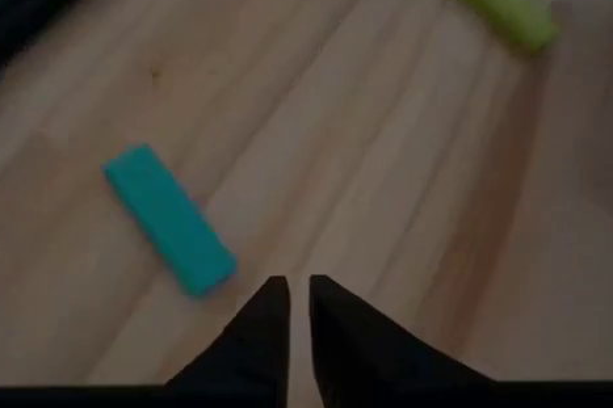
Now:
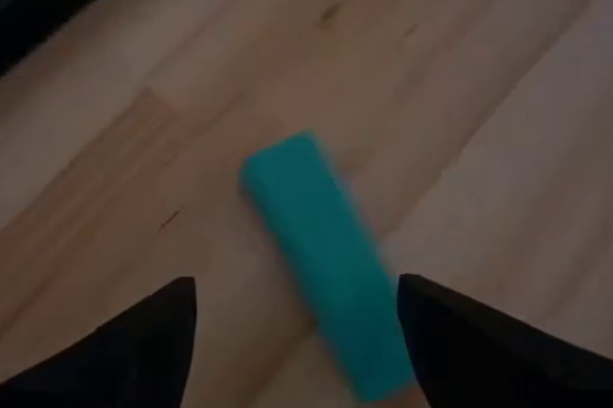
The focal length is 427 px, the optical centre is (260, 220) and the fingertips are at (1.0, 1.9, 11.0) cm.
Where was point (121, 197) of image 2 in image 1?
[22, 203]
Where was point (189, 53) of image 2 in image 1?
[65, 107]
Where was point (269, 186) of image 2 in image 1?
[122, 178]
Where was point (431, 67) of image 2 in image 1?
[228, 94]
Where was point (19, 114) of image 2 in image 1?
out of view
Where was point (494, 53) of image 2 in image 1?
[267, 81]
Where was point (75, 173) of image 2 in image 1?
out of view
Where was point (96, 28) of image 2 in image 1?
out of view
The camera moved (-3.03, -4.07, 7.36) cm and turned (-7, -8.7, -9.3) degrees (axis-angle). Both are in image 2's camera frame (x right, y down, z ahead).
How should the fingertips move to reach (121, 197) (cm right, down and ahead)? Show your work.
In image 1: (22, 203)
Lens distortion: small
Corrected for the turn = (22, 203) rotated by (7, 8.7, 9.3) degrees = (107, 122)
Parallax in y = 122 - 197 = -75 px
Pixels from centre = 122 - 220 = -98 px
Depth = (focal length · move down - pixels from centre · move ahead) / parallax = (427 · (-4.07) - (-98) · 7.36) / (-75) = (-1737.89 - (-721.28)) / (-75) = -1016.61 / (-75) = 13.6 cm
Right of the camera = (x - centre x) · depth / focal length = (121 - 260) · 13.6 / 427 = -4.4 cm
Down from the camera = (y - centre y) · depth / focal length = (197 - 220) · 13.6 / 427 = -0.7 cm
From the fingertips = (right, down, depth) - fingertips = (-4.4, -0.7, 13.6) - (1.0, 1.9, 11.0) = (-5.4, -2.6, 2.6) cm
Would the fingertips close on that exact spot? no
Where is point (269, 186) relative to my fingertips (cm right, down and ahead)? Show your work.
In image 1: (122, 178)
Lens distortion: small
Corrected for the turn = (122, 178) rotated by (7, 8.7, 9.3) degrees = (201, 111)
Parallax in y = 111 - 186 = -75 px
Pixels from centre = 111 - 220 = -109 px
Depth = (focal length · move down - pixels from centre · move ahead) / parallax = (427 · (-4.07) - (-109) · 7.36) / (-75) = (-1737.89 - (-802.24)) / (-75) = -935.65 / (-75) = 12.5 cm
Right of the camera = (x - centre x) · depth / focal length = (269 - 260) · 12.5 / 427 = 0.3 cm
Down from the camera = (y - centre y) · depth / focal length = (186 - 220) · 12.5 / 427 = -1.0 cm
From the fingertips = (right, down, depth) - fingertips = (0.3, -1.0, 12.5) - (1.0, 1.9, 11.0) = (-0.7, -2.9, 1.5) cm
Would the fingertips close on that exact spot? no
